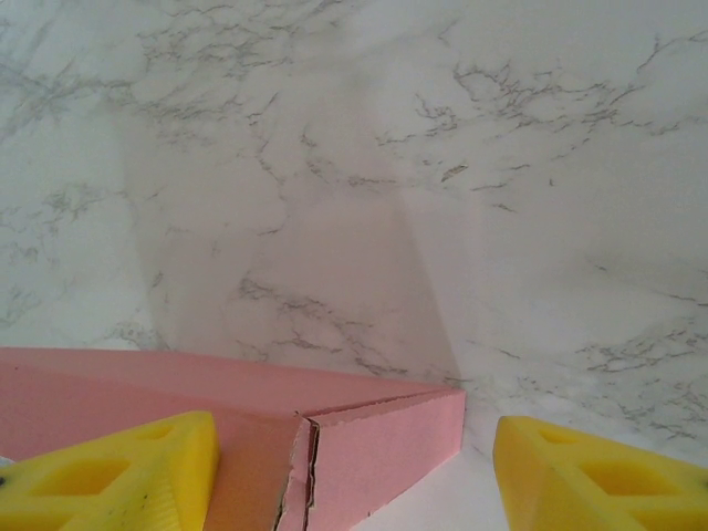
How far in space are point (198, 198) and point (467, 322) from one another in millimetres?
215

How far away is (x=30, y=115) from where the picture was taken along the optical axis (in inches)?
18.81

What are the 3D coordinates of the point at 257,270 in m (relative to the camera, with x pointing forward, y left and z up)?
(0.277, 0.061, -0.001)

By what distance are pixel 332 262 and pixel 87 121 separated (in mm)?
327

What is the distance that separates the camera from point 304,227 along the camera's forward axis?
267 millimetres

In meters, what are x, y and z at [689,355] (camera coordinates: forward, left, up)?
(0.167, -0.130, -0.034)

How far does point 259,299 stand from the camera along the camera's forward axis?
0.272m

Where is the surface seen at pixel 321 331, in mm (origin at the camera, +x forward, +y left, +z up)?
(246, 18, -35)

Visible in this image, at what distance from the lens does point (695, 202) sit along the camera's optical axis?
177 mm

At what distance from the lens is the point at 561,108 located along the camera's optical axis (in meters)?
0.210

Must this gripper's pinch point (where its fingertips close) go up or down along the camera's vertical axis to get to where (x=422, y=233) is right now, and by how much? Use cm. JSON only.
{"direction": "up", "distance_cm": 5.5}

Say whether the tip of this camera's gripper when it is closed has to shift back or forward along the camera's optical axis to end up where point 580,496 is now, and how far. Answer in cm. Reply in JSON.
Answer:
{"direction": "back", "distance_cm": 3.2}

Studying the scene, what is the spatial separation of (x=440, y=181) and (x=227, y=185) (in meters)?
0.156

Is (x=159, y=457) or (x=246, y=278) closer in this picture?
(x=159, y=457)

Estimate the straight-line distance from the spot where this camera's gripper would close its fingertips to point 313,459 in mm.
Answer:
10

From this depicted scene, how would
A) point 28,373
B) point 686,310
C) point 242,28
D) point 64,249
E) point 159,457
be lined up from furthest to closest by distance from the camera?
point 64,249 → point 242,28 → point 686,310 → point 28,373 → point 159,457

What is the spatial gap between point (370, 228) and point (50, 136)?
0.398m

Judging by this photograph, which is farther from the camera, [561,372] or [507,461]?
[561,372]

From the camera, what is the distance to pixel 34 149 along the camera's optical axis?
456 mm

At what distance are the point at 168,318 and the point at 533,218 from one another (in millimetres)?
245

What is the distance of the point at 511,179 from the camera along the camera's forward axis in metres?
0.214

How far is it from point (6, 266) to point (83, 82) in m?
0.201

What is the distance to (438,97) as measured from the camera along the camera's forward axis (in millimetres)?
243

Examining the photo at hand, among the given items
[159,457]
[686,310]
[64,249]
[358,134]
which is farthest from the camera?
[64,249]

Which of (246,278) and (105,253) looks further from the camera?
(105,253)

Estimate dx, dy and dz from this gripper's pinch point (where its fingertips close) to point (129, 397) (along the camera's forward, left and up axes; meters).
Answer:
(0.024, 0.061, 0.001)

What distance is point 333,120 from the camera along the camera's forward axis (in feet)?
0.901
